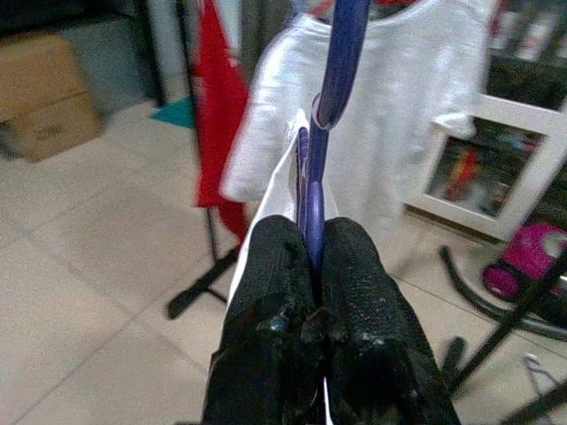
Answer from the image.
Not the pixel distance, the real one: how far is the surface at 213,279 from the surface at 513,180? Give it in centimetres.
About 96.1 cm, straight-line.
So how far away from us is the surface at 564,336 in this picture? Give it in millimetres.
945 mm, roughly.
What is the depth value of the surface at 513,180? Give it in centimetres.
About 110.9 cm from the camera.
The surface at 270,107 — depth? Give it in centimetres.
The surface at 270,107 sits about 45.1 cm away.
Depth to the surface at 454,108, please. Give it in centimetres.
Depth: 56.0 cm.
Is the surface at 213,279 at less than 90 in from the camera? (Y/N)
Y
